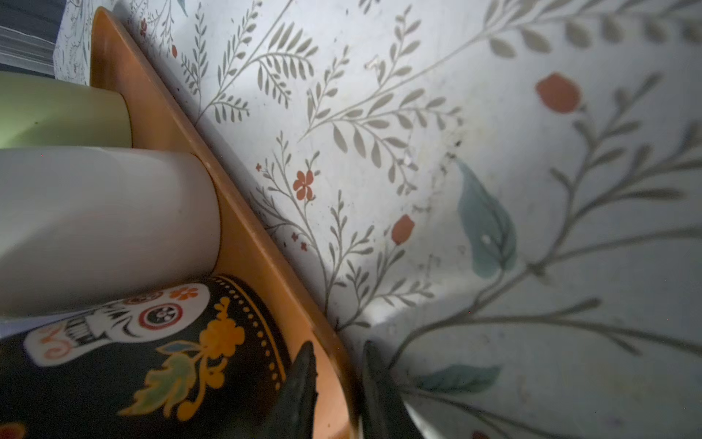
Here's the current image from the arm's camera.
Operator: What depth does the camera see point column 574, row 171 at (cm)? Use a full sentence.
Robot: Point column 574, row 171 lies at roughly 5.7 centimeters from the camera.
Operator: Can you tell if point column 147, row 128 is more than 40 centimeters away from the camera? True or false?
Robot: false
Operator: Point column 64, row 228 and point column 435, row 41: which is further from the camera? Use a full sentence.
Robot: Depth comparison of point column 64, row 228 and point column 435, row 41: the farther is point column 64, row 228.
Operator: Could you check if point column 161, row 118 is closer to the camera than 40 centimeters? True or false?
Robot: true
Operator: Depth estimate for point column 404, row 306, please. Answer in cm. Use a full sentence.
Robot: Relative to the camera, point column 404, row 306 sits at a depth of 8.4 centimeters.
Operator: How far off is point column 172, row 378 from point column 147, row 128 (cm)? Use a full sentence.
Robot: A straight line from point column 147, row 128 to point column 172, row 378 would be 19.6 centimeters long.
